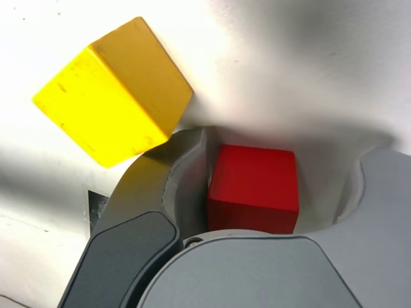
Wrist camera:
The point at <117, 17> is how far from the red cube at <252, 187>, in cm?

roughly 9.5 centimetres

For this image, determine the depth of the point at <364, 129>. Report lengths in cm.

About 11.5 centimetres from the camera.

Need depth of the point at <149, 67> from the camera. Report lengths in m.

The point at <149, 67> sits about 0.098 metres away.

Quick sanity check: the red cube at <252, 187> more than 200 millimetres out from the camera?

no

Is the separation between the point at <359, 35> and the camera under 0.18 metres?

yes

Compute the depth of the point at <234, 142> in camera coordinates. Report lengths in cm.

It's about 13.7 centimetres away.

